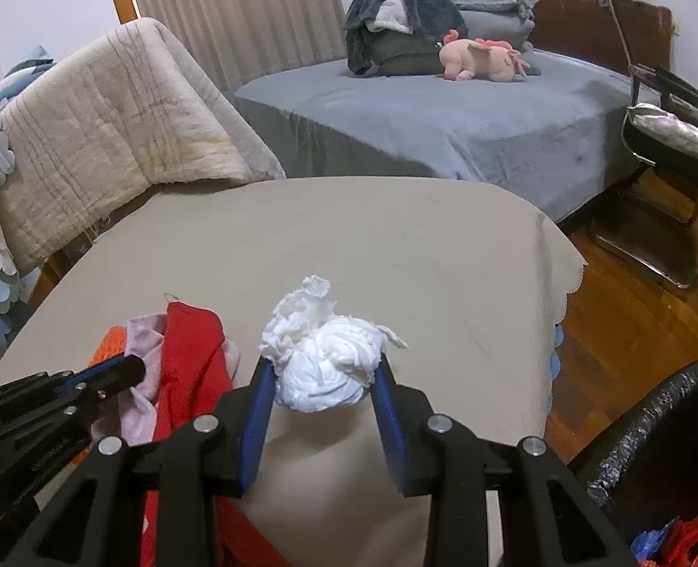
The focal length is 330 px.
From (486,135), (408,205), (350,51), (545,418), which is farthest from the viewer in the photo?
(350,51)

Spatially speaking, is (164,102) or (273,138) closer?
(164,102)

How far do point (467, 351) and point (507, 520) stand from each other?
129 millimetres

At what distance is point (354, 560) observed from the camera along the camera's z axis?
0.108 metres

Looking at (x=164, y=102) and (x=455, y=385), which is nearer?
(x=455, y=385)

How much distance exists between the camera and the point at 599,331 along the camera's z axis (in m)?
0.668

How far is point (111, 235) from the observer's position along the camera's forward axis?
39.6cm

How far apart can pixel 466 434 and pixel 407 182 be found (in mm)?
279

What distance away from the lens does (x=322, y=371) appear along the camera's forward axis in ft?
0.338

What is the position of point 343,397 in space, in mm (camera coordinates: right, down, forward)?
(-1, 38, 104)

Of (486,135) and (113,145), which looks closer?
(113,145)

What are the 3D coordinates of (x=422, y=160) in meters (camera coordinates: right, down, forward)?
(0.125, -0.204, 0.504)

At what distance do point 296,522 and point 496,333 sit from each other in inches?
6.11

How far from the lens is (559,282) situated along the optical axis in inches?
10.01

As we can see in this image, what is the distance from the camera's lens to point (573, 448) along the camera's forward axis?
500 mm

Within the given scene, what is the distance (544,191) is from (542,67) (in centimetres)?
94.9

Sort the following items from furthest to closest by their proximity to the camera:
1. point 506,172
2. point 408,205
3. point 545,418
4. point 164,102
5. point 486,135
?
1. point 506,172
2. point 486,135
3. point 164,102
4. point 408,205
5. point 545,418

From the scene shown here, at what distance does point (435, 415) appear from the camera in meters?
0.081

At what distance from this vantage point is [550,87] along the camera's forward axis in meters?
0.766

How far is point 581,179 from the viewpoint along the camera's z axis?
736mm

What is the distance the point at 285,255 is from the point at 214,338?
106 millimetres

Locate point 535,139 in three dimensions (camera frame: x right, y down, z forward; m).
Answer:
(0.419, -0.317, 0.580)

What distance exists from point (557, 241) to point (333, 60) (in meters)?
2.566
